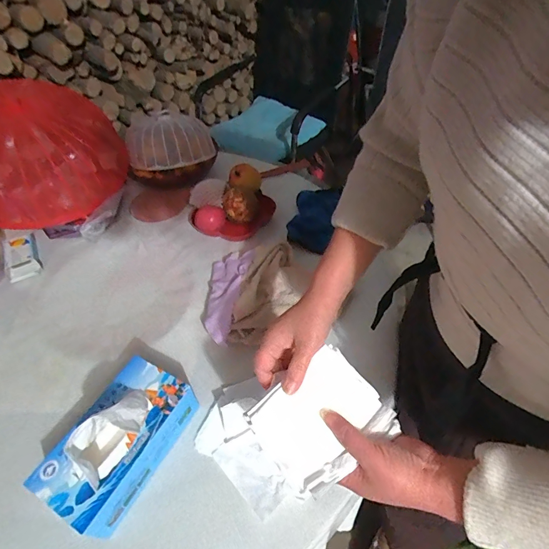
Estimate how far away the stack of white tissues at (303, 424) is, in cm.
39.8
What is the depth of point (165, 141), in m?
0.914
